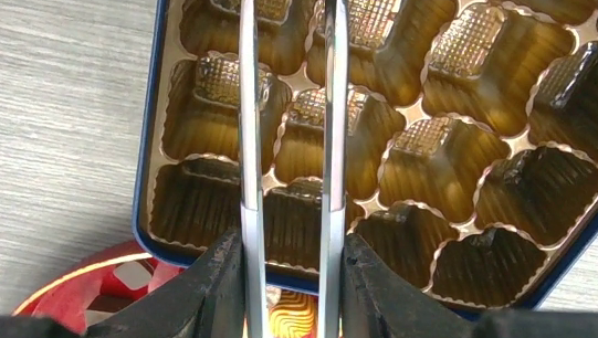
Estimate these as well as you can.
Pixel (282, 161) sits 209 millimeters from the camera.
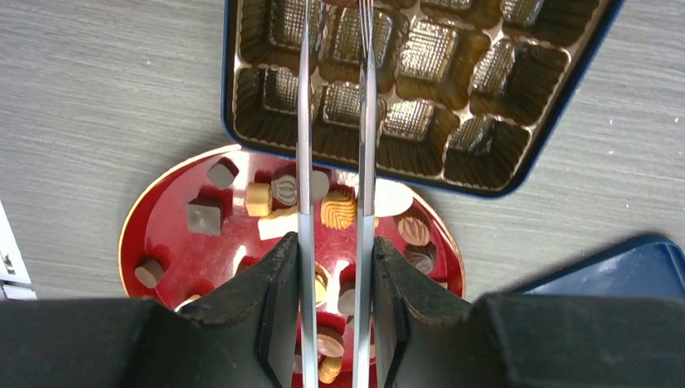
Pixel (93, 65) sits 247 millimeters from the camera.
